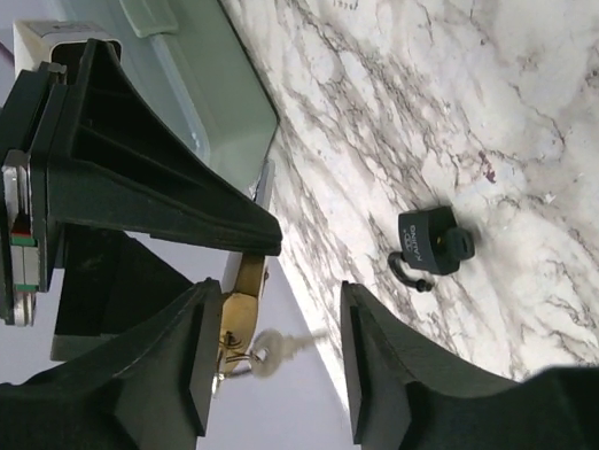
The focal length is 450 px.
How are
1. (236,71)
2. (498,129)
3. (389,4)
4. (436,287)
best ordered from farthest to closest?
1. (236,71)
2. (436,287)
3. (389,4)
4. (498,129)

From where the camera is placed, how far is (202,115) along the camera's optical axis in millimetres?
546

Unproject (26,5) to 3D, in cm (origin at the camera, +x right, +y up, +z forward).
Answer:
(-45.3, 36.5, 75.1)

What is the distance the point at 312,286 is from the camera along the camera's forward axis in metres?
0.687

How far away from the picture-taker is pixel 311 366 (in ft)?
2.493

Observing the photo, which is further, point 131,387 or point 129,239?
point 129,239

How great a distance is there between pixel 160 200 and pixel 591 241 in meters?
0.261

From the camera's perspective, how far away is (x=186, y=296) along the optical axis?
0.406 feet

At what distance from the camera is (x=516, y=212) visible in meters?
0.317

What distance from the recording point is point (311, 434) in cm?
72.5

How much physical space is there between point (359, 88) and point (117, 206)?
1.095 feet

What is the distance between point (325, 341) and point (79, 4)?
1.918 ft

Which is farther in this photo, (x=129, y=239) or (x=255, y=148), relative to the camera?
(x=255, y=148)

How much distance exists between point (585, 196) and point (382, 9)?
0.215 m

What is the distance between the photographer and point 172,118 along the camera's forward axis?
1.796ft

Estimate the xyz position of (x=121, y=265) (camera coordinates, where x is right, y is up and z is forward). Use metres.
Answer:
(-0.085, -0.019, 0.214)

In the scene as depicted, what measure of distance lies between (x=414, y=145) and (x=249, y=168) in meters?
0.321

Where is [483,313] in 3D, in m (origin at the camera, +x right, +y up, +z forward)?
(0.157, -0.076, 0.378)

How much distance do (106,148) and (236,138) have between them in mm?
419

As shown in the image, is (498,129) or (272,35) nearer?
(498,129)

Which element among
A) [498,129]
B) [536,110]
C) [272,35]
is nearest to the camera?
[536,110]

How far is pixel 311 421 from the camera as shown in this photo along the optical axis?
732mm

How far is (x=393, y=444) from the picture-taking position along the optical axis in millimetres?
71
